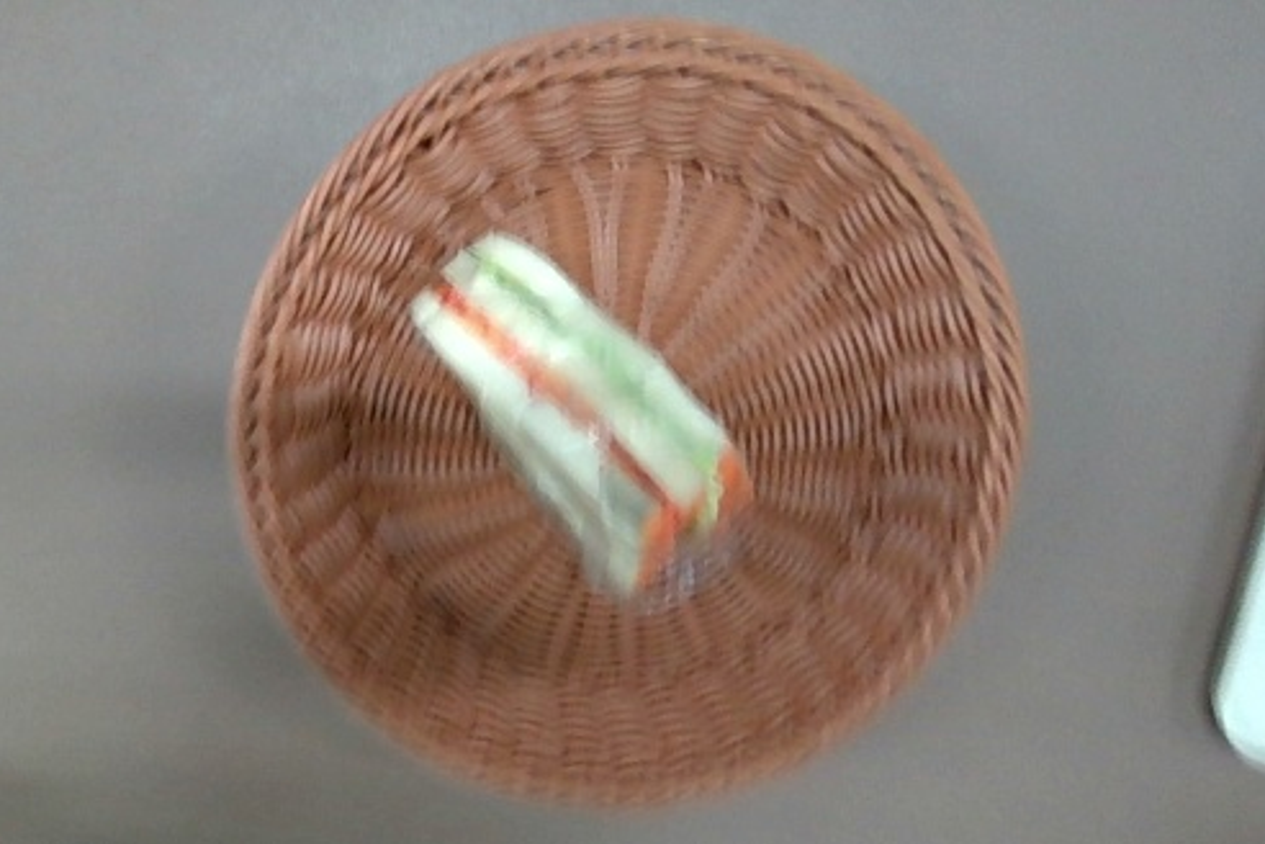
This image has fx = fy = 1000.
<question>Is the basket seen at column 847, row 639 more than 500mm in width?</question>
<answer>No</answer>
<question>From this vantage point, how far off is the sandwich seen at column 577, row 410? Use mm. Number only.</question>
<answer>323</answer>
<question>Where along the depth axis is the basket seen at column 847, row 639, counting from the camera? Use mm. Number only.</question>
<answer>410</answer>
